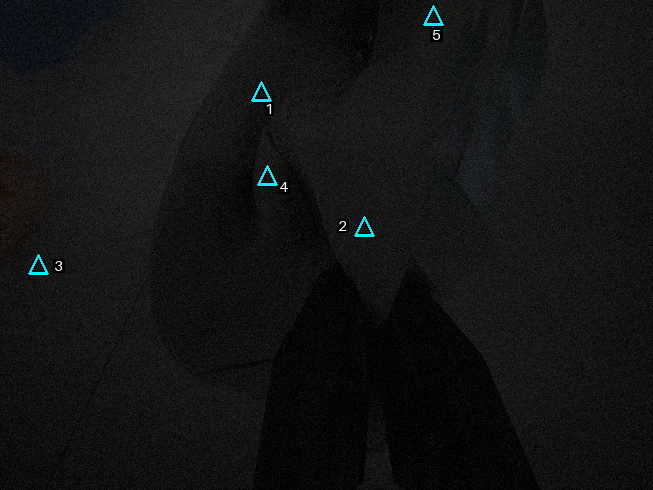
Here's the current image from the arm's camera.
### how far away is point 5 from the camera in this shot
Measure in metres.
~0.080 m

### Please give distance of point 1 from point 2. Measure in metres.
~0.055 m

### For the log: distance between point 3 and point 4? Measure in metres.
~0.260 m

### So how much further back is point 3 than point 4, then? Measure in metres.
~0.182 m

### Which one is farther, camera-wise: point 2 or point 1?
Point 1

